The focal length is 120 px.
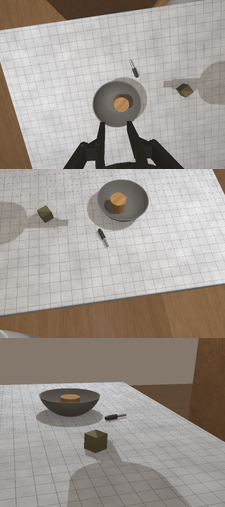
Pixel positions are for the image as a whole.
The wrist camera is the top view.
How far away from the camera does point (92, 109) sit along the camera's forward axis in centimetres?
42.4

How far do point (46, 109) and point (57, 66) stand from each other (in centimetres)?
16.0

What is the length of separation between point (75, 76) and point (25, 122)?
0.840ft

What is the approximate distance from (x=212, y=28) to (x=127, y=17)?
0.277m

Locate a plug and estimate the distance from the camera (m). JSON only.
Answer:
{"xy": [134, 69], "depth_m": 0.389}

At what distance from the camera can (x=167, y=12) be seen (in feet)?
1.219

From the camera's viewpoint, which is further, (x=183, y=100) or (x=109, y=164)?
(x=109, y=164)

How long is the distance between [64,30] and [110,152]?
466 millimetres

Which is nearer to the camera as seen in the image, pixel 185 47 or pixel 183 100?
pixel 185 47

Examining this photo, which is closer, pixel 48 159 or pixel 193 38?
pixel 193 38

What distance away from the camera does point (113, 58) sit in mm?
393

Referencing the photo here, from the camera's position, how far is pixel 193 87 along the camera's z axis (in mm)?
415

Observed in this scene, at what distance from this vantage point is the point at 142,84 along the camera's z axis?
0.410 m

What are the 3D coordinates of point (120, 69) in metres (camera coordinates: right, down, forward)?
(0.028, -0.052, 0.400)

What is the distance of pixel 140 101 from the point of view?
37.3cm

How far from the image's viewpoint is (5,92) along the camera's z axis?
1.363 m

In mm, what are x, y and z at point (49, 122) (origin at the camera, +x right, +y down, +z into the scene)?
(-231, 137, 429)

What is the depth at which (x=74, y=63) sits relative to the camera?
1.294 feet

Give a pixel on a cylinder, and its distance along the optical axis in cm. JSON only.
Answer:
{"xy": [121, 103], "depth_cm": 37.1}

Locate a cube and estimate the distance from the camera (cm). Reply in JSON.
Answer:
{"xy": [184, 90], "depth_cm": 38.4}

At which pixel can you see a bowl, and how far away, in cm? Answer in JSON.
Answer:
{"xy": [106, 103], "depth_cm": 41.6}
